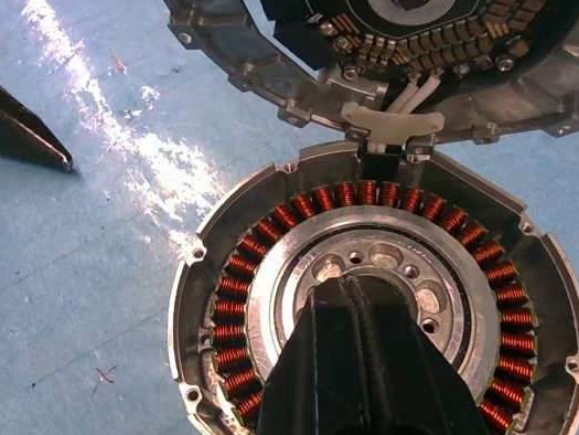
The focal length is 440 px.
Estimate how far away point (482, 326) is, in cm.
10.8
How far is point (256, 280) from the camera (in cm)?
11.8
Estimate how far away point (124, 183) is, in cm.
16.5
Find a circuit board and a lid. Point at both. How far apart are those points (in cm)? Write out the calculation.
Circuit board: at (395, 28), depth ~ 8.9 cm
Lid: at (495, 57), depth ~ 9.0 cm
Offset across the image ~ 2.2 cm
Depth offset = 9.0 - 8.9 = 0.1 cm
Straight-line distance = sqrt(offset across the image**2 + depth offset**2) = sqrt(2.2**2 + 0.1**2) = 2.2 cm
